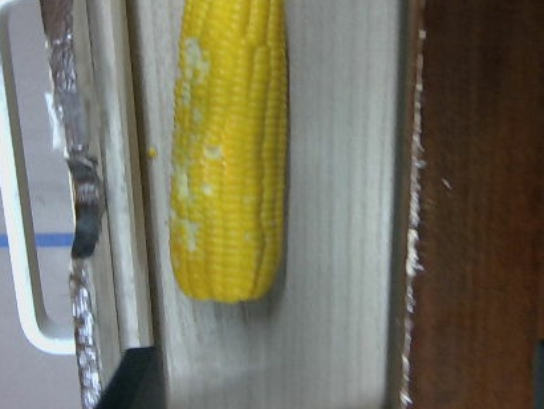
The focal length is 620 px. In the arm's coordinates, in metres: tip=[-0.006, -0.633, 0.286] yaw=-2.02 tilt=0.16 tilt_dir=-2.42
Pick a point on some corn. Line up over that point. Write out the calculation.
Corn: pixel (230, 134)
Going straight down, the gripper lands at: (286, 227)
Offset right in the picture ≈ -0.023 m
Offset up in the picture ≈ 0.045 m
Picture right, in the arm's axes = (cos(yaw), sin(yaw)) = (cos(-2.02), sin(-2.02)) = (-0.434, -0.901)
Picture up, in the arm's axes = (-sin(yaw), cos(yaw)) = (0.901, -0.434)
Move = offset right × picture right + offset up × picture up = -0.023 × (-0.434, -0.901) + 0.045 × (0.901, -0.434) = (0.051, 0.001) m
Target = tip + move = (-0.006, -0.633) + (0.051, 0.001) = (0.045, -0.632) m
Length of the move = √(0.051² + 0.001²) = 0.051 m
Already lined up (within 0.02 m)? 0.051 ≥ 0.02, so no
